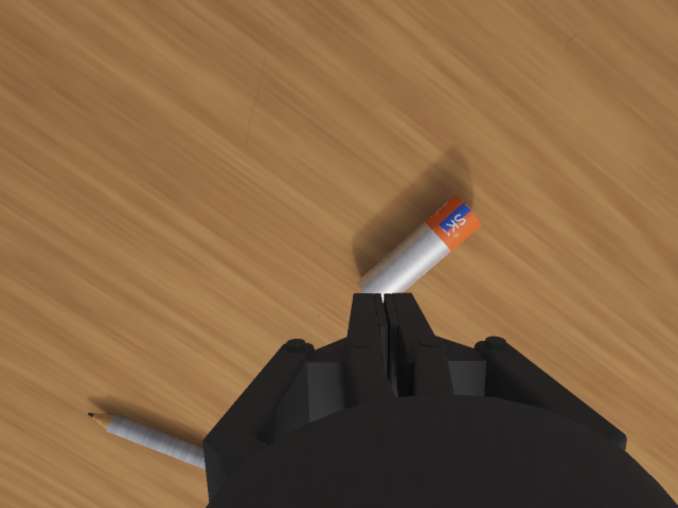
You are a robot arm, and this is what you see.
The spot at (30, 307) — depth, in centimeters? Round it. Depth: 29 centimeters.
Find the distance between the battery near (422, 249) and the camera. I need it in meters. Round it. I'd say 0.26 meters.
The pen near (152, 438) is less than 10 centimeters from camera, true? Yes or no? no
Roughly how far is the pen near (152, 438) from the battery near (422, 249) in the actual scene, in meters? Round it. 0.19 meters or so.
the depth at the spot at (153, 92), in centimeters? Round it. Its depth is about 26 centimeters.
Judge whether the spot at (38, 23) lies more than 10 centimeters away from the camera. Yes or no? yes
